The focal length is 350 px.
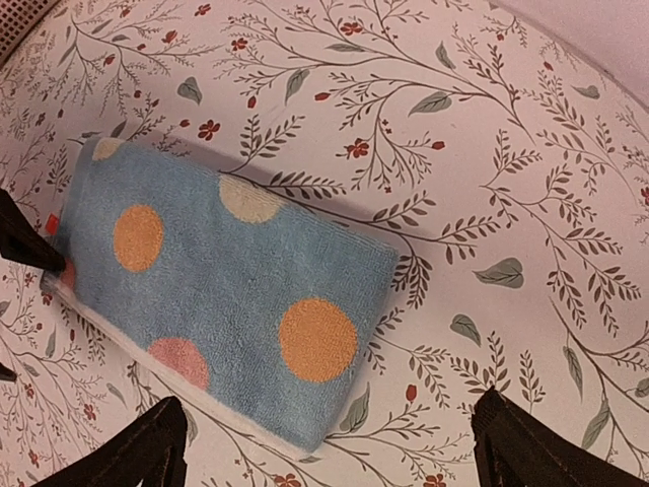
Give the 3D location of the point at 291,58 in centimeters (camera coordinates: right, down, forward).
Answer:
(-2.6, -13.6, 23.2)

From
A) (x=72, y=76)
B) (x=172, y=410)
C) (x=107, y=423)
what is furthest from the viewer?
(x=72, y=76)

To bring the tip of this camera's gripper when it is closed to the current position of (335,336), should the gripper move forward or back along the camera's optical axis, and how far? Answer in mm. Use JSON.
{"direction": "forward", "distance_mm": 87}

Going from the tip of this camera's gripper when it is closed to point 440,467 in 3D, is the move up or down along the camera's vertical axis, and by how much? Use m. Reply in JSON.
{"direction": "down", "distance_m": 0.082}

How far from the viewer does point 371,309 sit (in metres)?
0.18

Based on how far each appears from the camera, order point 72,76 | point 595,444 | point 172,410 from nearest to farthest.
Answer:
1. point 172,410
2. point 595,444
3. point 72,76

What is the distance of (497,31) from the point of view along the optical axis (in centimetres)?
21.5

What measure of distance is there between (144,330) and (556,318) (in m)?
0.26

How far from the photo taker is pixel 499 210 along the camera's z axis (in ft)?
0.63

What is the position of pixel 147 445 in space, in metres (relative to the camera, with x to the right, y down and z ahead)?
(-0.046, 0.052, 0.070)

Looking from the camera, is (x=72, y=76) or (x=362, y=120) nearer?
(x=362, y=120)

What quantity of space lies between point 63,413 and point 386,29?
40.4cm

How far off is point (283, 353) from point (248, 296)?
3.7 centimetres

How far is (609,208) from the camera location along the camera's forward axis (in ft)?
0.59

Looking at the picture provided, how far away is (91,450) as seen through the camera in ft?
0.65

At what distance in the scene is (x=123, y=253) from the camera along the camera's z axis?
0.671ft

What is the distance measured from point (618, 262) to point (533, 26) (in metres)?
0.20

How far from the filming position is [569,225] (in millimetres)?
183

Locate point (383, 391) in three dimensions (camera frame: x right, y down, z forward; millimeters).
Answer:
(33, 85, 182)

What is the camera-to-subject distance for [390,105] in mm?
214

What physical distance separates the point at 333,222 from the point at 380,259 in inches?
1.30

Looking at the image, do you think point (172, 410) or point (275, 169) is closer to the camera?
point (172, 410)

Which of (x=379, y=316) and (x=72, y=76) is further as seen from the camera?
(x=72, y=76)

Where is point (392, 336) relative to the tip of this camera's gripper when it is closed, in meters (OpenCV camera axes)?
(0.036, 0.001, 0.094)

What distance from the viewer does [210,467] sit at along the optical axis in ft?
0.61

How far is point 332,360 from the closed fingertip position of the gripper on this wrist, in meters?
0.09

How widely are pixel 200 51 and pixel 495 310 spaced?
0.29 metres
